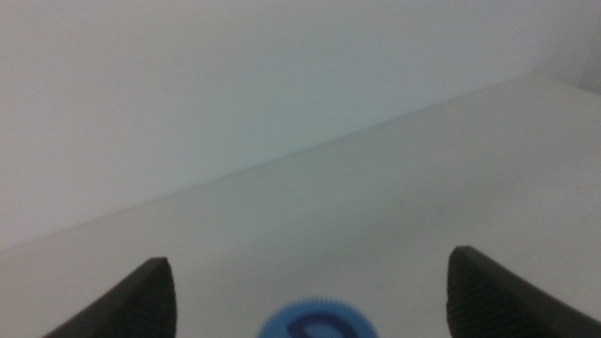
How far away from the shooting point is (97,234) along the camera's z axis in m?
0.428

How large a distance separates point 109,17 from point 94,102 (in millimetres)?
70

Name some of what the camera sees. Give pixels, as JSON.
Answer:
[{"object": "blue cap", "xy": [317, 335]}]

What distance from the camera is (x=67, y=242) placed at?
420 mm

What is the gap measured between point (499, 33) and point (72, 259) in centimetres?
57.4

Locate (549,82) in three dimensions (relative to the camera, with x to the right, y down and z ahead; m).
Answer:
(0.398, -0.138, 0.724)

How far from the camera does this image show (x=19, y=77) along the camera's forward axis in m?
0.339

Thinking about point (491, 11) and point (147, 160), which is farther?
point (491, 11)

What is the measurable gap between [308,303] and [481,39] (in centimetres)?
43.2

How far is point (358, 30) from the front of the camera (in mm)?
486

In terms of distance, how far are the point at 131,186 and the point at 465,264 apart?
1.223 ft

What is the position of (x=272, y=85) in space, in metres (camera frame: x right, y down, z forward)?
(-0.028, -0.085, 0.457)

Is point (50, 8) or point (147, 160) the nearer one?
point (50, 8)

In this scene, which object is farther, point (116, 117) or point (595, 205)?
point (595, 205)

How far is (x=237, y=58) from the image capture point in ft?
1.395

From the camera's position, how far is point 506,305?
8.9 cm

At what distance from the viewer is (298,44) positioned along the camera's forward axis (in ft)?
1.489

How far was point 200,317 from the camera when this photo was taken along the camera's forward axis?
0.342 m
